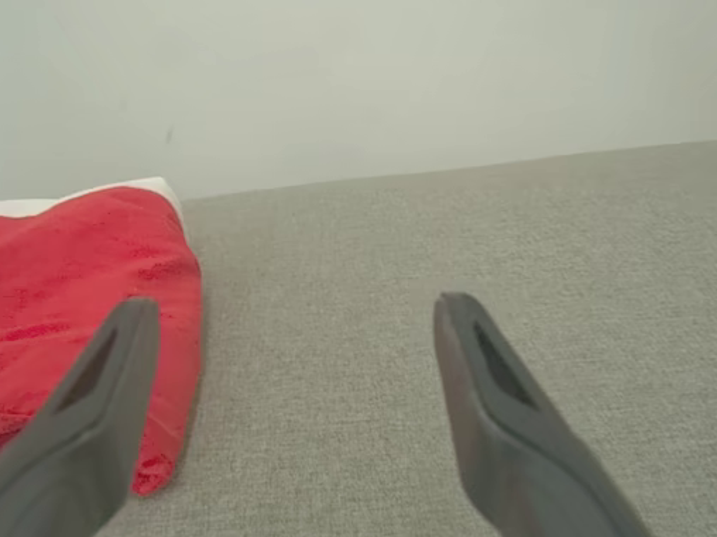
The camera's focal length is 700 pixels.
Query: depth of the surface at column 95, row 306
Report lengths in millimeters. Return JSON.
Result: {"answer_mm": 272}
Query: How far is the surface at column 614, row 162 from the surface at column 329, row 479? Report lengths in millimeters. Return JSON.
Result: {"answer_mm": 322}
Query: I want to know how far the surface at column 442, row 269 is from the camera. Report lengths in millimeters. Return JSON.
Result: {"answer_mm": 340}
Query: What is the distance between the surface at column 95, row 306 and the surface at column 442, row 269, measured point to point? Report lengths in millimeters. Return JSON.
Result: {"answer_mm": 163}
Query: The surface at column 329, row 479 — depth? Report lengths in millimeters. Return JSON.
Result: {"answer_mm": 232}
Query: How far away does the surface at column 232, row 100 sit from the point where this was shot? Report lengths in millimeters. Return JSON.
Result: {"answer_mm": 604}
